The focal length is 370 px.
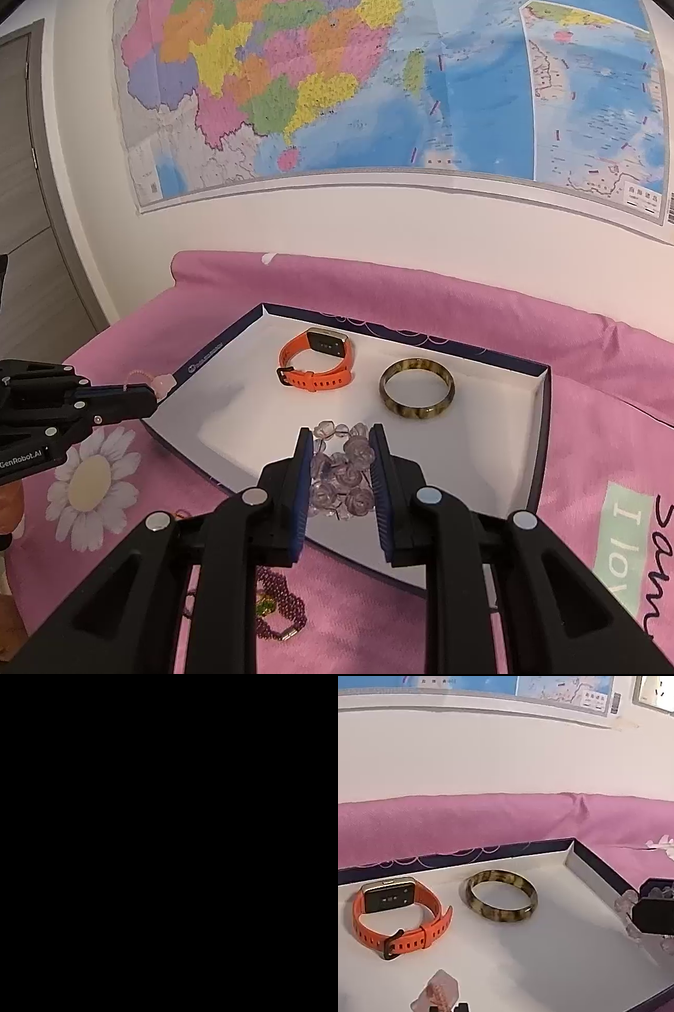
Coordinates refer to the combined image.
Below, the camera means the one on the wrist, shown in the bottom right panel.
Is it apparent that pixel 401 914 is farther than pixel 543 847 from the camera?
No

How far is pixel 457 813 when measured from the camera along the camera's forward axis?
38.4 centimetres

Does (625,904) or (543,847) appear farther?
(543,847)

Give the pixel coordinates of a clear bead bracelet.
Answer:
[627,903]

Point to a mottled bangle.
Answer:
[500,903]

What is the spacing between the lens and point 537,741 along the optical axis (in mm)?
415

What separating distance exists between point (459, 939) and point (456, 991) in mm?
129

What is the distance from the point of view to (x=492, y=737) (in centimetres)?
38.7

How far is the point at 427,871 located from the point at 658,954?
210 mm

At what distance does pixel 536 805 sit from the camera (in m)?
0.436

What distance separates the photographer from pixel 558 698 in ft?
1.315

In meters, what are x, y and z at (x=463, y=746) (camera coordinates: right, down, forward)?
(-0.042, -0.104, 0.376)

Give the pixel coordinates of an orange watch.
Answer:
(398,920)

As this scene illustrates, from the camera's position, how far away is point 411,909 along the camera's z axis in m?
0.277

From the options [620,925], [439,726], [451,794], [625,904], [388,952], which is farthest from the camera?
[451,794]

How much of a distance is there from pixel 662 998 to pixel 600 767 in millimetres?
330

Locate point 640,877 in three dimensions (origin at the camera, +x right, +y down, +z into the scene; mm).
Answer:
(154, 32, 397)

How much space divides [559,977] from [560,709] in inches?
11.82

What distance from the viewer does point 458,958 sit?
24.2 centimetres

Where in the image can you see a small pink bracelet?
(441,994)

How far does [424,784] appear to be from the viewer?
1.225ft
